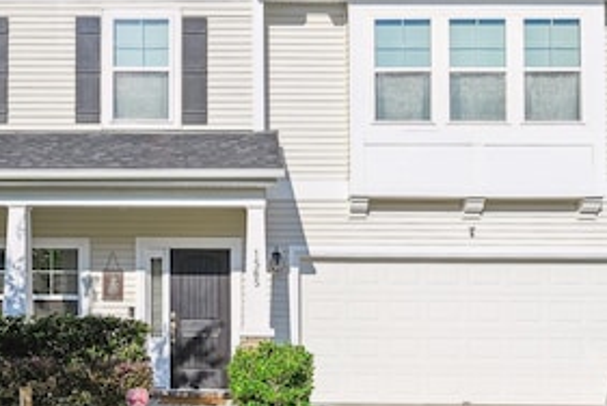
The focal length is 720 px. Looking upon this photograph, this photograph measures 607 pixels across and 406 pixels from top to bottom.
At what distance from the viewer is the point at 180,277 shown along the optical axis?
10.0 meters

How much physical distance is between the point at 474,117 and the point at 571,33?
1715mm

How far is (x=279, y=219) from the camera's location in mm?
10084

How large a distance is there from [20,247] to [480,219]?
6.16 meters

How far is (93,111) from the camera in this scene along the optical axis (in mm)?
9712

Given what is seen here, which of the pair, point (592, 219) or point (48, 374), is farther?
point (592, 219)

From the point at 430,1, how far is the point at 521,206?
304 cm

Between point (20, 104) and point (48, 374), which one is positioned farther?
point (20, 104)

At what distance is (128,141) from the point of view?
9.34 metres

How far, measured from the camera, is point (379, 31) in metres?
10.1

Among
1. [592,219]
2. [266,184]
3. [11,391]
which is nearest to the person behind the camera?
[11,391]

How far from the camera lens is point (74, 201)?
8666 millimetres

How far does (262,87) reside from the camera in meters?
10.0

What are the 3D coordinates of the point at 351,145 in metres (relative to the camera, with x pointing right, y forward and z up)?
(0.61, 10.06, 0.77)

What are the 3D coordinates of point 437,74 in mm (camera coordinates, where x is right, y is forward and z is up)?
(1742, 10105, 1713)

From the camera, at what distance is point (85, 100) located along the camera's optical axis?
972 centimetres

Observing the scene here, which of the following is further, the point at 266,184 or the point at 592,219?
the point at 592,219

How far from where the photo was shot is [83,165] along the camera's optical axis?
862cm

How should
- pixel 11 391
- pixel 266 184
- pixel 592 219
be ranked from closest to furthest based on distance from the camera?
pixel 11 391 < pixel 266 184 < pixel 592 219

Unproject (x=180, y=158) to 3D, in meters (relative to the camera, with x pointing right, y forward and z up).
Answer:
(-1.55, 8.92, 0.55)

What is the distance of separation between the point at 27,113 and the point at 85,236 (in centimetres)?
189

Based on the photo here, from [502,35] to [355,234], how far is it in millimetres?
3299

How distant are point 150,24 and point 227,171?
2.75 meters
